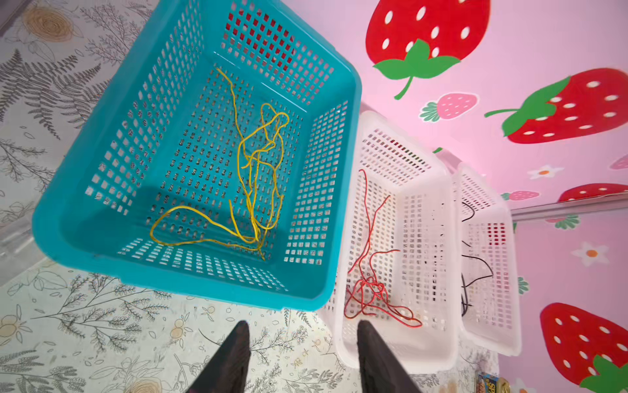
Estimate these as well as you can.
Prompt: Q: lateral offset of the teal basket seen at column 149, row 160 from the end effector's fingertips.
Response: My estimate is 18 cm left.

Prompt: How far is the teal basket seen at column 149, row 160 from me, looking through this camera?
Response: 26 cm, roughly.

